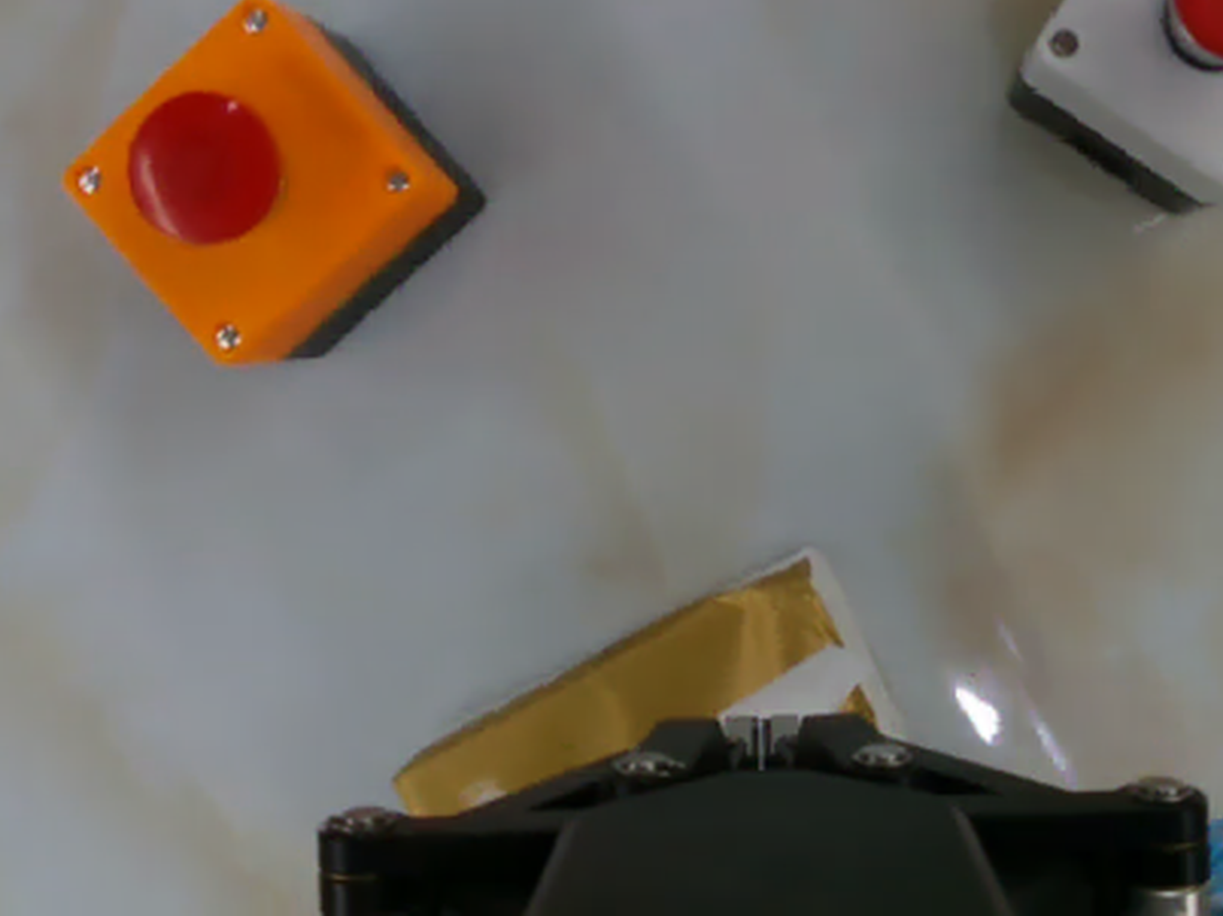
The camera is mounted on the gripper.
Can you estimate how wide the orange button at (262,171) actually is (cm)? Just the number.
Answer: 3.9
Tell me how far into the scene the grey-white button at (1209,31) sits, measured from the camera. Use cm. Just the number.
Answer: 34.2
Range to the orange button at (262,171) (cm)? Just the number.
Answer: 36.3
